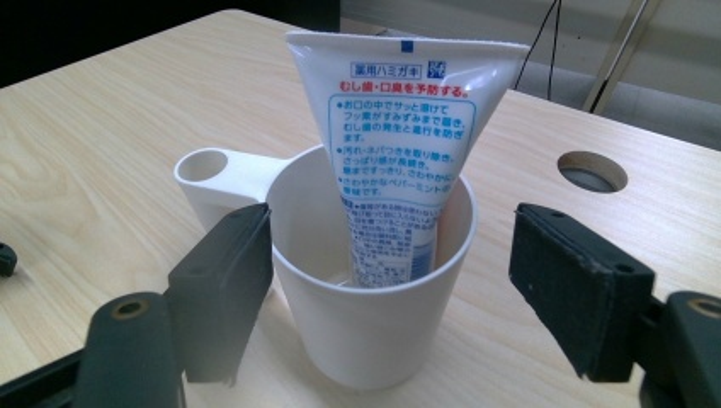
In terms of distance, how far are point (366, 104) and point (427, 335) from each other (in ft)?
0.326

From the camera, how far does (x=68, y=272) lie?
232 millimetres

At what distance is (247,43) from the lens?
0.477 m

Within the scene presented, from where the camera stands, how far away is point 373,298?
0.108 m

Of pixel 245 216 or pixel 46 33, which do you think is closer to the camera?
pixel 245 216

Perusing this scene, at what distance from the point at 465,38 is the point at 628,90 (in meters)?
0.591

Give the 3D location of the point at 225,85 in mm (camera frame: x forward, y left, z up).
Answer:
(398, 145, 127)

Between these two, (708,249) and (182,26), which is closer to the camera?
(708,249)

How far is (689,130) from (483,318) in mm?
1495

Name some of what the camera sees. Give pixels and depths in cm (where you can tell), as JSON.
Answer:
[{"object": "flat ring handle", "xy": [208, 170]}, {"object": "white cup", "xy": [374, 298], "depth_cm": 10.8}]

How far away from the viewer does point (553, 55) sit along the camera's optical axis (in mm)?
1273

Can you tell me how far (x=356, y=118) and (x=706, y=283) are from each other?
0.797 feet

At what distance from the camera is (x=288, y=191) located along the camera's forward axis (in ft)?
0.486

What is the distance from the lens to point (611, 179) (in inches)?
11.64

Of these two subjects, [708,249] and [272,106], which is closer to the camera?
[708,249]

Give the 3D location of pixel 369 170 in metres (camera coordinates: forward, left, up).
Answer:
(0.110, -0.003, 0.010)

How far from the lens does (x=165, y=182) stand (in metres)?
0.290

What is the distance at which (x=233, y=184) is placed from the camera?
13.8 cm
